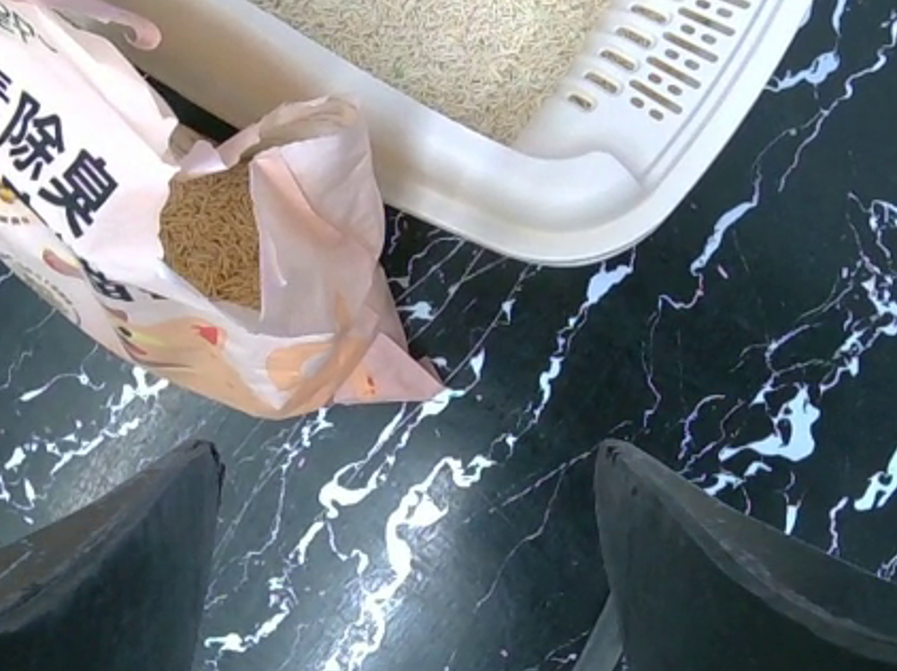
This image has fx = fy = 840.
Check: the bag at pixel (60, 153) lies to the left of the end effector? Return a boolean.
true

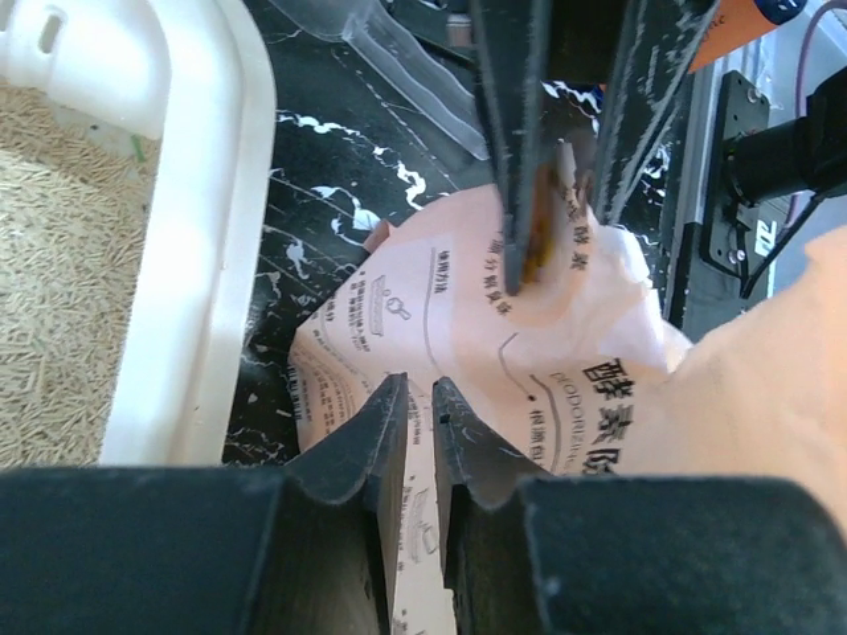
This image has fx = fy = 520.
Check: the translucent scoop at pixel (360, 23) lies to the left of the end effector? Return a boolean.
true

